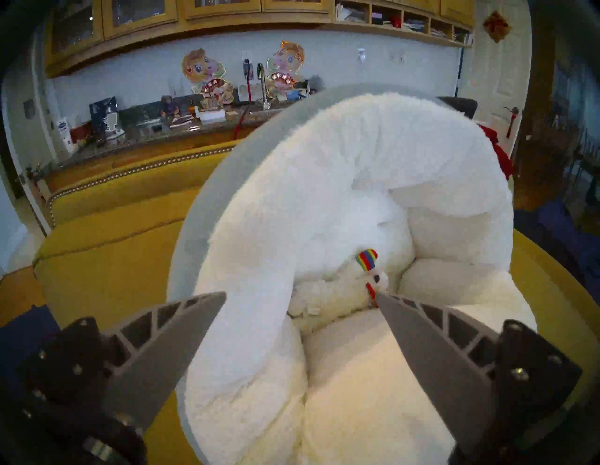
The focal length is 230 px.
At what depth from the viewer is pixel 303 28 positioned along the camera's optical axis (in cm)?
133.5

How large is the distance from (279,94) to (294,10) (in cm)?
52.1

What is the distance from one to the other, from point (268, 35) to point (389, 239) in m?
1.677

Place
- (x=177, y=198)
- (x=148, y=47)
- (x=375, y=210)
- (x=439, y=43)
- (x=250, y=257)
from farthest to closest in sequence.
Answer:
1. (x=439, y=43)
2. (x=148, y=47)
3. (x=177, y=198)
4. (x=375, y=210)
5. (x=250, y=257)

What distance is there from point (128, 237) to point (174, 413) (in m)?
0.307

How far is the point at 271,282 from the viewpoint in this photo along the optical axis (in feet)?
0.564

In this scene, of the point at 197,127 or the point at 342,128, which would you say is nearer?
the point at 342,128

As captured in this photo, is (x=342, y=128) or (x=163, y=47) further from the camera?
(x=163, y=47)

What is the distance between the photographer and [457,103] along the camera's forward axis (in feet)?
3.561

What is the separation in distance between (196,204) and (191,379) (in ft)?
0.414

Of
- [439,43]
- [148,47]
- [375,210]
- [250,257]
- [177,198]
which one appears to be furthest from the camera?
[439,43]

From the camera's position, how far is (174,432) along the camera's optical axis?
11.36 inches

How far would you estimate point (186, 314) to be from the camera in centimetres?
8.1

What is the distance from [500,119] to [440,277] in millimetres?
2358

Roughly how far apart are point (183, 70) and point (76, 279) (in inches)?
60.07

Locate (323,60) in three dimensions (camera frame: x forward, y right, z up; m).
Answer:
(1.546, 0.169, 1.275)

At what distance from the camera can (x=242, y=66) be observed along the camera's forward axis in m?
1.413

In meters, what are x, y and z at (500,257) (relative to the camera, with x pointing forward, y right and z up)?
(0.329, 0.326, -0.040)

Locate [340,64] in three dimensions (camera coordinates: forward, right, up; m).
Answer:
(1.598, 0.305, 1.285)

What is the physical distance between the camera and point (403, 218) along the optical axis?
41.4cm

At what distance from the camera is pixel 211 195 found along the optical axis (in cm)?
15.2

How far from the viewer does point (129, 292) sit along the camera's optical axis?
361 mm

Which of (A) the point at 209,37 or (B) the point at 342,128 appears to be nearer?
(B) the point at 342,128
